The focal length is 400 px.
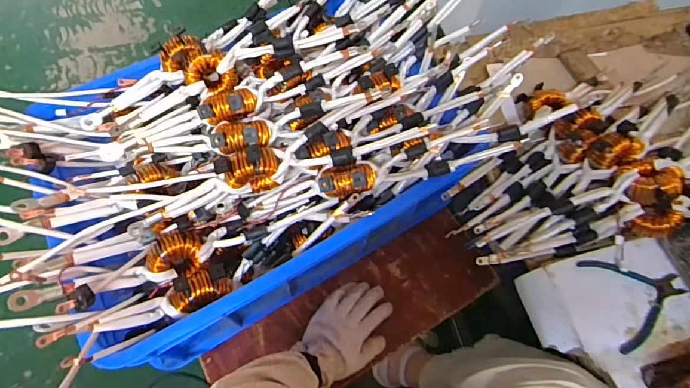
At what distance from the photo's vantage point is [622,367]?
1.850 ft

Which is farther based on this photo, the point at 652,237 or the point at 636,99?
the point at 636,99

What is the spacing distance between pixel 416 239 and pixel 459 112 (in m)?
0.26

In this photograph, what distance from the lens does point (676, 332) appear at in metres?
0.58

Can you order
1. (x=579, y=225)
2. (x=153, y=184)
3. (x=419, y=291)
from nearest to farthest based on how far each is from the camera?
(x=153, y=184)
(x=579, y=225)
(x=419, y=291)

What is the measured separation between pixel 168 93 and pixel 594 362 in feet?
2.42

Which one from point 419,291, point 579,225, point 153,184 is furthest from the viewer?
point 419,291

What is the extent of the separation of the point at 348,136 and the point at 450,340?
2.849 ft

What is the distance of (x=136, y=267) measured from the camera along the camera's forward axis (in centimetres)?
53.3

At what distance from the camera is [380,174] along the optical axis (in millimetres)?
571

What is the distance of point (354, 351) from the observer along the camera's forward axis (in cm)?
63.7

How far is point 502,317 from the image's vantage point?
3.780 feet

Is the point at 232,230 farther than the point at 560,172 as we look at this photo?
No

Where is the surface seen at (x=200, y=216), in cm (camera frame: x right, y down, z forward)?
(-20.2, 3.1, 55.5)

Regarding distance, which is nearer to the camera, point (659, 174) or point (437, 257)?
point (659, 174)

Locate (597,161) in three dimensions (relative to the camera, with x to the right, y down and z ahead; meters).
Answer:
(0.407, -0.054, 0.648)

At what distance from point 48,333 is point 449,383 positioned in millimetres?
557

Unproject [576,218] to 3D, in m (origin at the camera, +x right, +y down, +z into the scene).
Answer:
(0.358, 0.037, 0.627)

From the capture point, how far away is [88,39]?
1.91m

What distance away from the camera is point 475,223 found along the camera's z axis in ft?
2.25

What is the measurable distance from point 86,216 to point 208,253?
17.1 cm

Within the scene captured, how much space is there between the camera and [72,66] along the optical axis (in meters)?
1.80

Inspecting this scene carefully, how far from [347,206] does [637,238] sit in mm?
463
